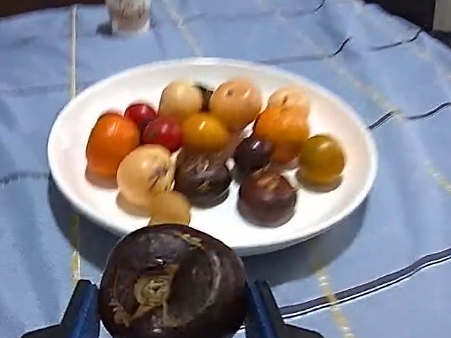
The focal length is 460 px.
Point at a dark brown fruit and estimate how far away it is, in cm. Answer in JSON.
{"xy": [173, 305], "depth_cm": 10.9}
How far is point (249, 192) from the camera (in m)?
0.305
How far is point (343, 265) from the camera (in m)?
0.285
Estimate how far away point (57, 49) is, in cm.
58.1
